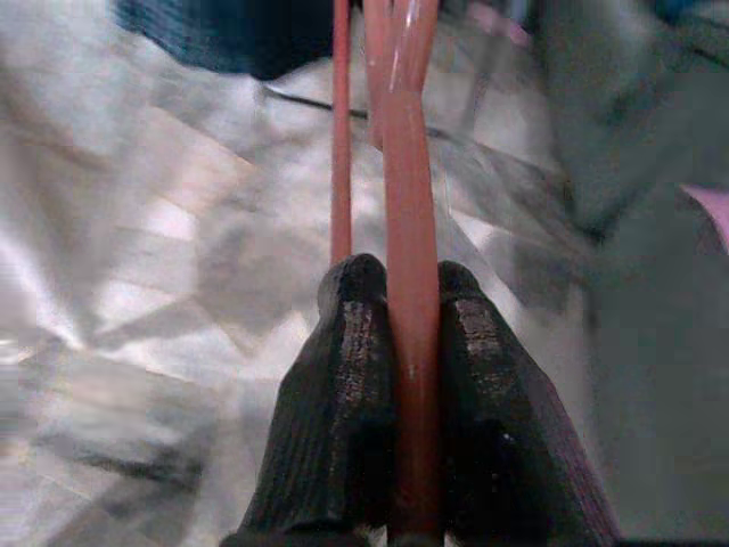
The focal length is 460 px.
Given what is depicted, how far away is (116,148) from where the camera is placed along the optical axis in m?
1.038

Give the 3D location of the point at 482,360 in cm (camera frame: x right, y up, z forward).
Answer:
(1.5, -1.2, 6.3)

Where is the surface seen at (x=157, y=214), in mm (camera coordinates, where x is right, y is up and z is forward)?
(-440, 113, 958)

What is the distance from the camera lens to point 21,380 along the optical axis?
2.422 feet

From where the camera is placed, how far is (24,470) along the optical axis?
0.674 m

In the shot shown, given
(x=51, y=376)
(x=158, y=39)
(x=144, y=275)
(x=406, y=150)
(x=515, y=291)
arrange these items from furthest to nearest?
1. (x=515, y=291)
2. (x=144, y=275)
3. (x=51, y=376)
4. (x=158, y=39)
5. (x=406, y=150)

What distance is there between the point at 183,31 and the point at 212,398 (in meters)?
0.563

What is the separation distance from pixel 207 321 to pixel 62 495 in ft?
1.088

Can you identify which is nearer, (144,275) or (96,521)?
(96,521)

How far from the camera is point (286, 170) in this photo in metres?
1.106

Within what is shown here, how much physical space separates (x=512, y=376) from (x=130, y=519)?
0.790m

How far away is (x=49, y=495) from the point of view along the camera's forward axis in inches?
26.10

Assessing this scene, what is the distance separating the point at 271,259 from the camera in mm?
953

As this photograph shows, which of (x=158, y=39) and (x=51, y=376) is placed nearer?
(x=158, y=39)

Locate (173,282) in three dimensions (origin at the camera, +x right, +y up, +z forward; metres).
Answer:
(-0.375, -0.025, 0.884)

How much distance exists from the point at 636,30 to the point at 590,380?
760mm

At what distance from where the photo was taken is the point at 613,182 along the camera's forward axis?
1.002 m

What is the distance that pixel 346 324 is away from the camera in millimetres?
66

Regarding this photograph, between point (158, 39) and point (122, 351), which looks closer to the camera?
point (158, 39)

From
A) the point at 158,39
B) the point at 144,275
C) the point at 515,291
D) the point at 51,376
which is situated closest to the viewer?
the point at 158,39

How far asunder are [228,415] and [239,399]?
0.103 feet

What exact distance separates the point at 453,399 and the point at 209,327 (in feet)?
2.786

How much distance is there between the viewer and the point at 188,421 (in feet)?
2.485
